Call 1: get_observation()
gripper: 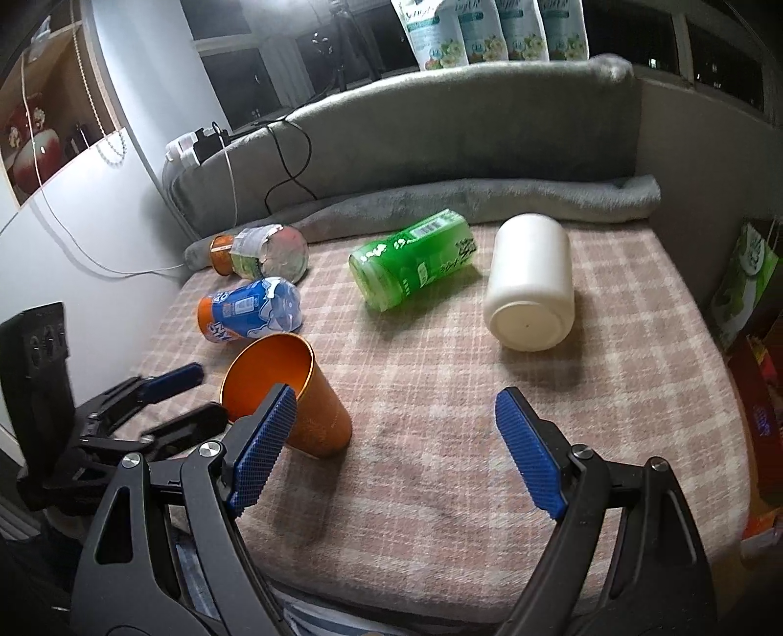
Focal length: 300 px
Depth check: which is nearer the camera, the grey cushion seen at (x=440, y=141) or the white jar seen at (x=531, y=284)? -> The white jar, it seems.
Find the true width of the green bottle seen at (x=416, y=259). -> Somewhere near 2.3 inches.
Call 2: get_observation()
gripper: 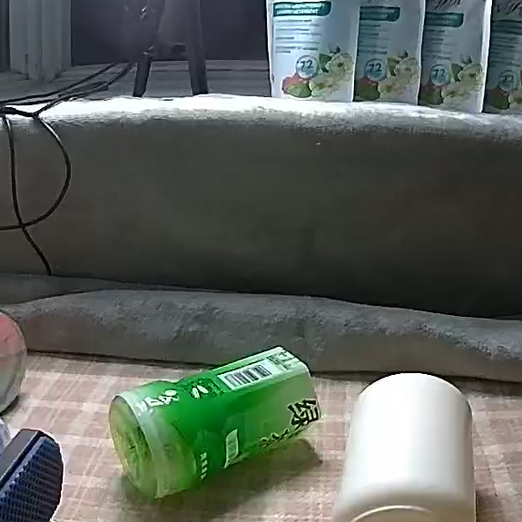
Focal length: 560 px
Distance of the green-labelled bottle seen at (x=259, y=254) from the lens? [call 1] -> Depth: 13.1 inches.
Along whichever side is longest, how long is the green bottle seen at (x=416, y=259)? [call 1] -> close to 4.9 inches
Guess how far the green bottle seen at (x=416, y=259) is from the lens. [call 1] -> 10.8 inches, roughly.
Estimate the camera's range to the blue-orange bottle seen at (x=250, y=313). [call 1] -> Maybe 11.2 inches.
